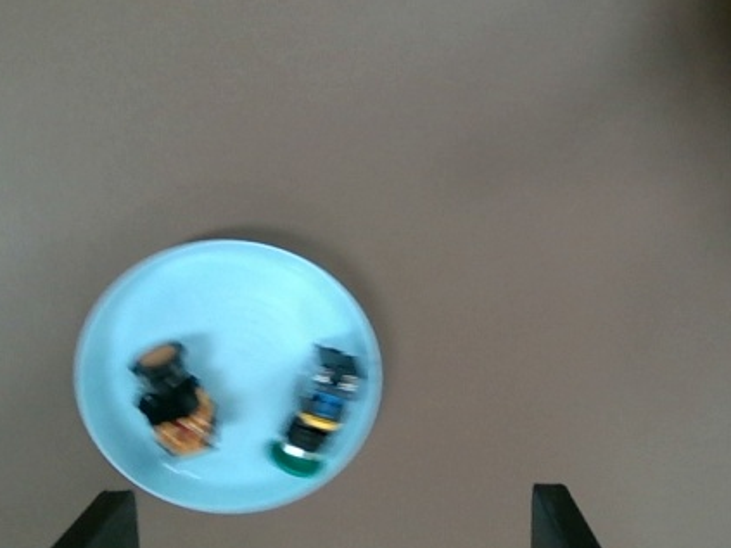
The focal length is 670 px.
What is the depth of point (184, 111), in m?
0.392
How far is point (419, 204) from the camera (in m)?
0.426
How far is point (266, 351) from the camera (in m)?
0.432
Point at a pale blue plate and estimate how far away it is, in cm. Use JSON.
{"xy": [249, 306], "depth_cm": 42.3}
